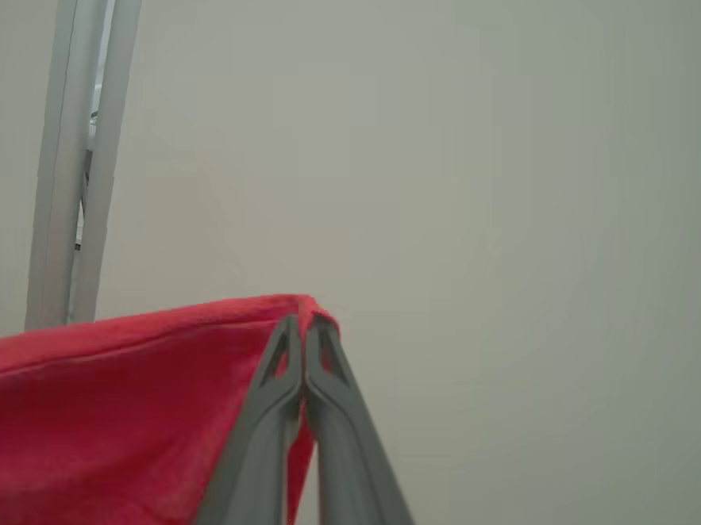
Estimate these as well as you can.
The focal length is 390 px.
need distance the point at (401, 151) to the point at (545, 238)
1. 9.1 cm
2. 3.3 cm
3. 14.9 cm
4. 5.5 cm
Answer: 3.
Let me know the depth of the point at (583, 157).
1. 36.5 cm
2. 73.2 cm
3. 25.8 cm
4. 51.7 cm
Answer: 1.
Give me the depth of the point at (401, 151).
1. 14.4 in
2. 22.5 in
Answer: 1.
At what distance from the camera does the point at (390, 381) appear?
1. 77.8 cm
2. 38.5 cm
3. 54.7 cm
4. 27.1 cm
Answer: 2.
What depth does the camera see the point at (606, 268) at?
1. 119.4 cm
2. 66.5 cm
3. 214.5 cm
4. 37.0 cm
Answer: 4.
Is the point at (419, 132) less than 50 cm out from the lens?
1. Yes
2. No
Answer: 1.
